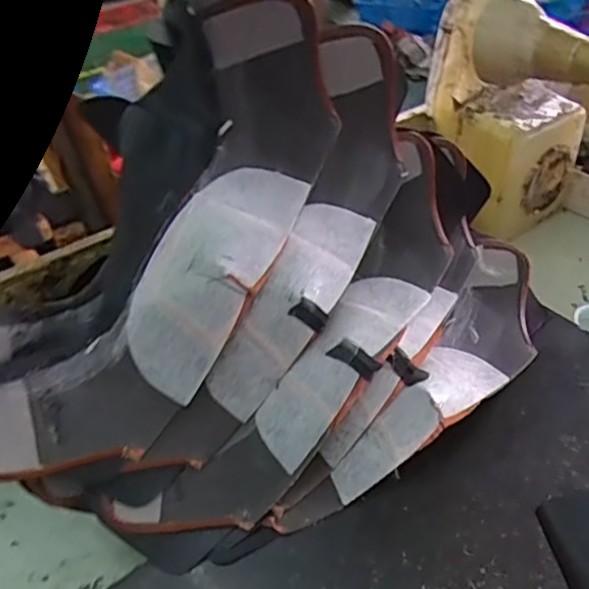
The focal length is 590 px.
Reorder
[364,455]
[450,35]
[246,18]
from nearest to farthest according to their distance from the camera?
[246,18] → [364,455] → [450,35]

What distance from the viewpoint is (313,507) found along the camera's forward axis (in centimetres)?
35.2

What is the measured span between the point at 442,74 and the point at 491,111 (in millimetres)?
59

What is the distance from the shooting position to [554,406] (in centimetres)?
39.0

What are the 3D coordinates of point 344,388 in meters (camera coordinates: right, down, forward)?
(0.030, 0.057, 0.353)

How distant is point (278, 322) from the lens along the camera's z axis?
357mm

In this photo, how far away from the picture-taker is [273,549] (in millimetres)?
333

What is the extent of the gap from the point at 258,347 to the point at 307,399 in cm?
4.3

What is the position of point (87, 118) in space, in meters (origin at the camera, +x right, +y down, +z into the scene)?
(-0.513, -0.430, 1.683)

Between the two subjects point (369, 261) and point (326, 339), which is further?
point (369, 261)

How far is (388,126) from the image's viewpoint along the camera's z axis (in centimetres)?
38.9

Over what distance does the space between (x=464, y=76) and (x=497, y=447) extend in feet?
1.186

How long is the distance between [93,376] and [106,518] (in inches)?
3.31

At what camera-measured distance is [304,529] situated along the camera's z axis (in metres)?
0.342

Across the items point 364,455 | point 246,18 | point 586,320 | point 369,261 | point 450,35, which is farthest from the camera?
point 450,35

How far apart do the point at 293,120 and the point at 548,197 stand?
342mm

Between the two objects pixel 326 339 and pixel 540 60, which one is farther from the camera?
pixel 540 60

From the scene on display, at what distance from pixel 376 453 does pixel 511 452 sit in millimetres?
92

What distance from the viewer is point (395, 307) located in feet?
1.282

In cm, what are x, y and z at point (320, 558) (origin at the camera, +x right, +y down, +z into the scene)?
(1.4, 15.2, 32.4)

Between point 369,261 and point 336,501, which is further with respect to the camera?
point 369,261

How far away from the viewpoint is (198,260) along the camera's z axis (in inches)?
13.61

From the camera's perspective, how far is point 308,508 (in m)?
0.352
